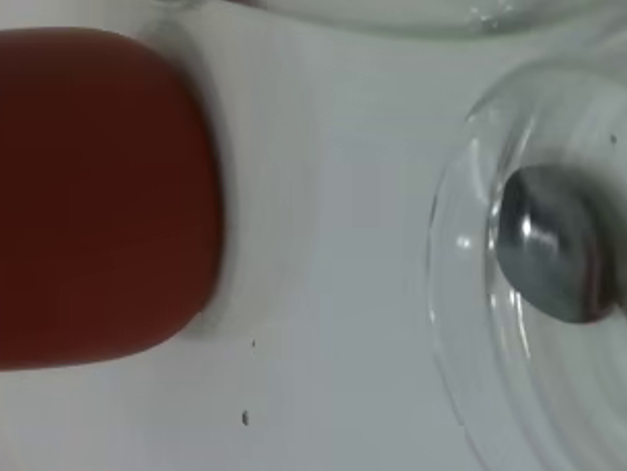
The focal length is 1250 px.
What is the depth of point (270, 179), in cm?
31.6
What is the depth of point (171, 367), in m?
0.39
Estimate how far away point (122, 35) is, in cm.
35.0
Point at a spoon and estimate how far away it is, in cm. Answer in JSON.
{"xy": [558, 251], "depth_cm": 21.0}
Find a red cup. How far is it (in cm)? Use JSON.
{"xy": [19, 190], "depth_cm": 30.5}
